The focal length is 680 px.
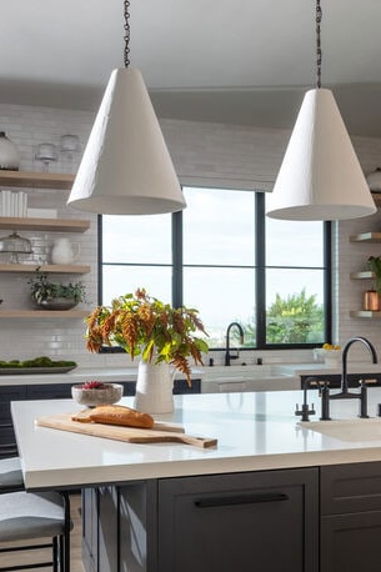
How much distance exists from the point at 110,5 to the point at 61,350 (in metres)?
2.93

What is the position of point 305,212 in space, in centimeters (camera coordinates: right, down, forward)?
(50, -32, 301)

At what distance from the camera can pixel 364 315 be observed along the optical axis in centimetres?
657

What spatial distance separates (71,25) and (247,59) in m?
1.26

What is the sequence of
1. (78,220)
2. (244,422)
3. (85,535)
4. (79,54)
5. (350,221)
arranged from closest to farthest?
(244,422) → (85,535) → (79,54) → (78,220) → (350,221)

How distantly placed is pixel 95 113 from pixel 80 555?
3747mm

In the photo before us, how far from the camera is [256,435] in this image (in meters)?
2.46

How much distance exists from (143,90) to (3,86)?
323cm

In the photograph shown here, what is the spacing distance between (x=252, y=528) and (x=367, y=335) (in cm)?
491

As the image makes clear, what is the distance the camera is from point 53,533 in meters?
2.30

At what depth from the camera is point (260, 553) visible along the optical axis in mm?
2158

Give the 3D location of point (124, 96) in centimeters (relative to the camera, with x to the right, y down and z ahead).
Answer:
(-24, -67, 248)

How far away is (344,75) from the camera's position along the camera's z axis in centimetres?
517

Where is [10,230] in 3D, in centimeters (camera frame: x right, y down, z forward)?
(-152, -47, 579)

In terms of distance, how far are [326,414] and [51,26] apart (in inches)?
117

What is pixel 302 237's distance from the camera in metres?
6.77

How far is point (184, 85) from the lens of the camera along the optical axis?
5.38m

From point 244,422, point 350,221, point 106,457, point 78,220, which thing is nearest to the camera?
point 106,457

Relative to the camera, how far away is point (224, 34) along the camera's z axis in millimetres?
4475

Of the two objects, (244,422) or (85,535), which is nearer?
(244,422)

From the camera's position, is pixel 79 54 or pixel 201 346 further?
pixel 79 54

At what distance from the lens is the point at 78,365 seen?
19.3 ft

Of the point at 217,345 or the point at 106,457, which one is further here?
the point at 217,345
